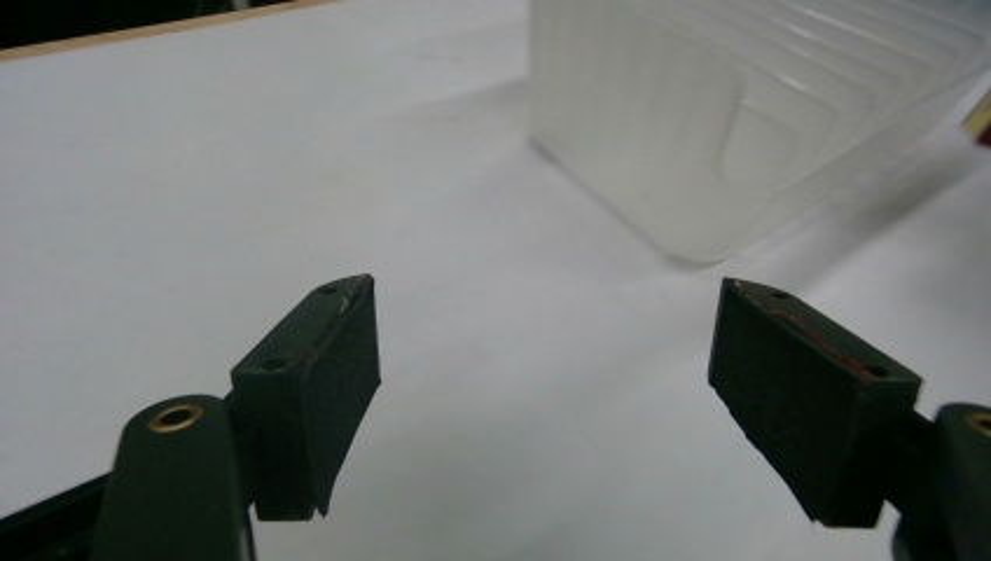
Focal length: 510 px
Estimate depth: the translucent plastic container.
17.0 cm.

